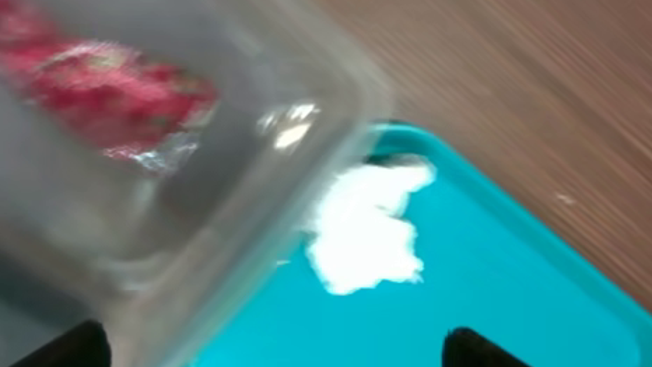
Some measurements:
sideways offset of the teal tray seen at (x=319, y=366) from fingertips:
right 1.1 in
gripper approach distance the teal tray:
5.8 in
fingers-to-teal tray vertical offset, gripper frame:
down 6.6 in
